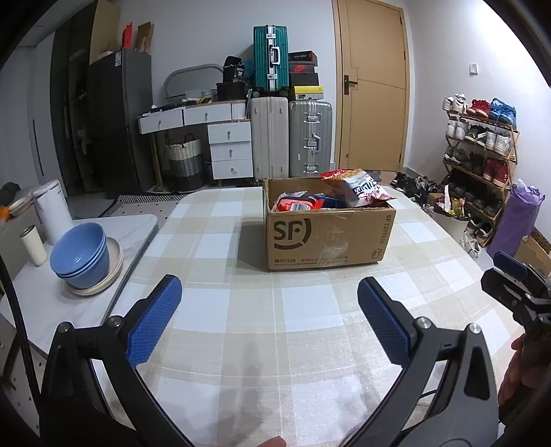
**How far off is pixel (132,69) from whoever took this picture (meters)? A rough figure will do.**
1.27

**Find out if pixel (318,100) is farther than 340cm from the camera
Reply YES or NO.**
NO

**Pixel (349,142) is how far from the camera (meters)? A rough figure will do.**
2.17

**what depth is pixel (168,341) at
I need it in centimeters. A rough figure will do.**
22

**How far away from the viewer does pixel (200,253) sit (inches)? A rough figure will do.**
15

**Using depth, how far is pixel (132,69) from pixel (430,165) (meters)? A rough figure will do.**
3.18

